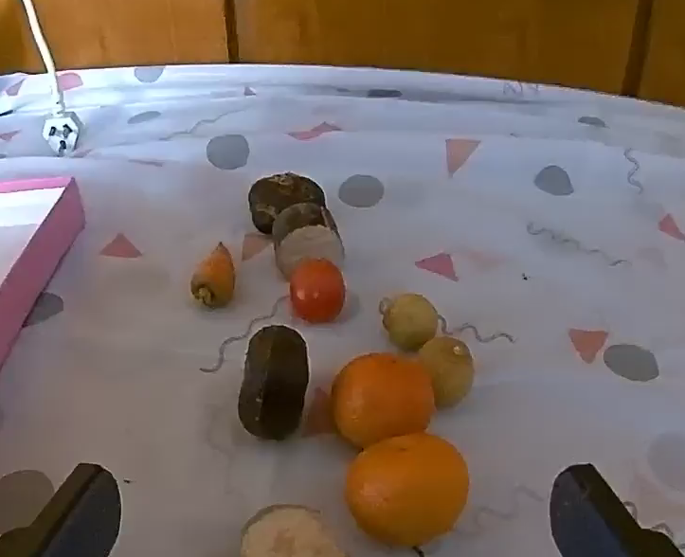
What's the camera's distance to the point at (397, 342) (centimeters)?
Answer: 26.3 centimeters
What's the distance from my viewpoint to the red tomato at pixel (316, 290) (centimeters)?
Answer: 26.9 centimeters
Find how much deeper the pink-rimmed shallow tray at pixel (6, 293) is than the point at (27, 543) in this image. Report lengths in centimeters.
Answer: 16.6 centimeters
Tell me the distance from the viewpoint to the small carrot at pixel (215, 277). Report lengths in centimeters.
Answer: 27.8 centimeters
